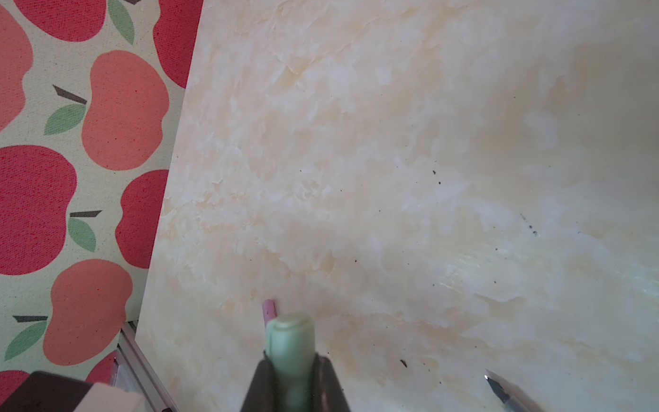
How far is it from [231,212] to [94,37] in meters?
0.353

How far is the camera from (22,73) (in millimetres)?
393

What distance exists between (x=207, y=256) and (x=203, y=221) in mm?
49

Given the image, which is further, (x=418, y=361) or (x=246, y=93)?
(x=246, y=93)

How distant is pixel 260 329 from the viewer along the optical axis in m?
0.353

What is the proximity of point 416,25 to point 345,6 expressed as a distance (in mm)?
87

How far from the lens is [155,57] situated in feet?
1.725

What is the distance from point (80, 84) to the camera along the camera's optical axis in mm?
447

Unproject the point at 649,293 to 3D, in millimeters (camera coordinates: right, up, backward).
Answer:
(161, -42, -185)

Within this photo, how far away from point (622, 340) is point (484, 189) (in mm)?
100

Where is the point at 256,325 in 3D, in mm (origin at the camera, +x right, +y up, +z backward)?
(-85, -126, -358)

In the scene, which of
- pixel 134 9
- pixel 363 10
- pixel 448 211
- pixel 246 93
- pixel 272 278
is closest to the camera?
pixel 448 211

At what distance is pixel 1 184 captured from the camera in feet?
1.313

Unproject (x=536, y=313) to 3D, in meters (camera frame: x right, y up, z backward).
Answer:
(0.123, -0.060, -0.211)

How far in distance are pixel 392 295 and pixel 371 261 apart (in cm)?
3.0

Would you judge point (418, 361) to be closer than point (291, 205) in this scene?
Yes

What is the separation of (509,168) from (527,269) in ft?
0.200

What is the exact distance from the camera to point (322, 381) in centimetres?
7.8

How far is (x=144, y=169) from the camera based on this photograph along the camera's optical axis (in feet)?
1.806

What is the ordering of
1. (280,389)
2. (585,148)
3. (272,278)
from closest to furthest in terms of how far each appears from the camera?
1. (280,389)
2. (585,148)
3. (272,278)

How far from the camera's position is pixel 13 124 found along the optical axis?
39.6 cm

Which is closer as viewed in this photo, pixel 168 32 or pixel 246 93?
pixel 246 93

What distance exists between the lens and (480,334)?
0.228 metres
